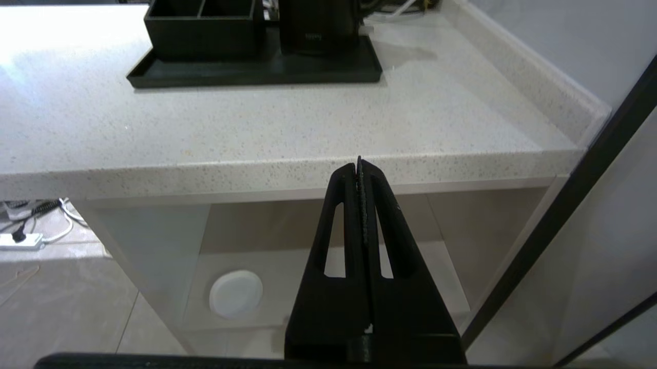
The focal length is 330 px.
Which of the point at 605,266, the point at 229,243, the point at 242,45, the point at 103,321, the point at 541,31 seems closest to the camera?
the point at 605,266

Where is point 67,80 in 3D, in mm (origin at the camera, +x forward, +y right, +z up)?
(457, -368, 149)

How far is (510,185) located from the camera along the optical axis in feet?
1.277

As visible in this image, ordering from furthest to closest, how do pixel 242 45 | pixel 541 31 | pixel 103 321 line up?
1. pixel 103 321
2. pixel 242 45
3. pixel 541 31

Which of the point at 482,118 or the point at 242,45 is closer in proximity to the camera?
the point at 482,118

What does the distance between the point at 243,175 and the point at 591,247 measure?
0.412 meters

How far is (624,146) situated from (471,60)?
24.9 cm

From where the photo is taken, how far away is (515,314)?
54.6cm

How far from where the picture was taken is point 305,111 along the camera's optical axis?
40.6 centimetres

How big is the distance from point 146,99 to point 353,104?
0.267 metres

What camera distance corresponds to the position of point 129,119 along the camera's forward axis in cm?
39.0

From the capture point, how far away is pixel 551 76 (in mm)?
394

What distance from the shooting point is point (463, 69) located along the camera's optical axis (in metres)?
0.492

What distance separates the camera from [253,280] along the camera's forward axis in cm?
64.6

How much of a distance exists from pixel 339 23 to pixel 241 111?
0.224 meters

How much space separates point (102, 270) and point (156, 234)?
930mm

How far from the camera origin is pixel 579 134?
1.172 feet

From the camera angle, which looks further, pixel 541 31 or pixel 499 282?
pixel 499 282

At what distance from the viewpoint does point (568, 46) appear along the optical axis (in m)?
0.385

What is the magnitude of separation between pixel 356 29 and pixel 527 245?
0.425m

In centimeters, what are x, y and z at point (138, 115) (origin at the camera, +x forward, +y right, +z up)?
(39.7, -23.2, 8.6)

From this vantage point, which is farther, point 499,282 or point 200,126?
point 499,282

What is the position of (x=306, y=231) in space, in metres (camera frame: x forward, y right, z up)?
(0.735, -0.054, -0.099)
